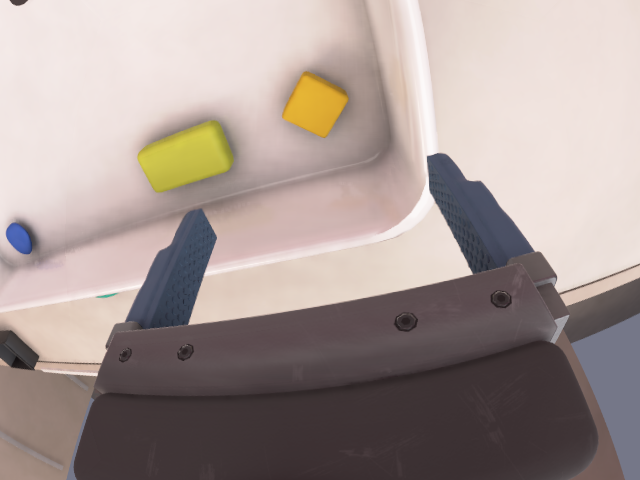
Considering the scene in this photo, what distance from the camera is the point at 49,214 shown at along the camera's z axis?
0.35 m

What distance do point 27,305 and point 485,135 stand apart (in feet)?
2.04

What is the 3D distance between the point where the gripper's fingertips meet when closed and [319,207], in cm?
13.3

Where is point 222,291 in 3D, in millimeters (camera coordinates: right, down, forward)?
(-148, 78, 472)

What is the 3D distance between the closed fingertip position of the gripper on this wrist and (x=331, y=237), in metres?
0.10

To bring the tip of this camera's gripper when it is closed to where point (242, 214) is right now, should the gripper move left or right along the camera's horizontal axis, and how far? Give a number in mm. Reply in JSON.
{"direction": "left", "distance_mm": 73}

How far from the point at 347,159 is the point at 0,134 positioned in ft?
1.52

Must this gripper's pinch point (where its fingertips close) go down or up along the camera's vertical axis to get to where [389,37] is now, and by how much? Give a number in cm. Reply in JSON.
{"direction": "up", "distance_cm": 11.5}

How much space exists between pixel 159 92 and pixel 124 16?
8.9 centimetres

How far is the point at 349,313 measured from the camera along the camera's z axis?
0.07 meters

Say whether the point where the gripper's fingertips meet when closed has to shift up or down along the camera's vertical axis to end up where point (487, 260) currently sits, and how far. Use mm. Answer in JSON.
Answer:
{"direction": "down", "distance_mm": 26}

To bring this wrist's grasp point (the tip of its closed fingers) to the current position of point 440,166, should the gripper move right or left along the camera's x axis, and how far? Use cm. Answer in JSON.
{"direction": "right", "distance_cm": 5.4}

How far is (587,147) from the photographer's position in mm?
319

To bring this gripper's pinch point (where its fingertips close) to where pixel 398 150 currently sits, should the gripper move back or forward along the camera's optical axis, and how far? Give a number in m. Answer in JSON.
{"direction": "forward", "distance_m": 0.124}

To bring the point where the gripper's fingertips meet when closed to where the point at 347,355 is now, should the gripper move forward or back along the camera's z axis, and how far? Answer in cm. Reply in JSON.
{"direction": "back", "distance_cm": 9.4}

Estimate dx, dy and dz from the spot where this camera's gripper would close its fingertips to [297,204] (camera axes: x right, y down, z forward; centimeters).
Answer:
(-1.8, -1.3, 14.6)

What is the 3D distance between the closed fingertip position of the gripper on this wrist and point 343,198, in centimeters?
13.7

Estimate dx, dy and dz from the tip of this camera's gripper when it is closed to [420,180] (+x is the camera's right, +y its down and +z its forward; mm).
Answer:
(74, -22, 65)

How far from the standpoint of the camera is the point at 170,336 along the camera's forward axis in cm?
7.4

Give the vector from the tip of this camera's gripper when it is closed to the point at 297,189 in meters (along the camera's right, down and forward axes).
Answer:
(-0.020, -0.030, 0.168)
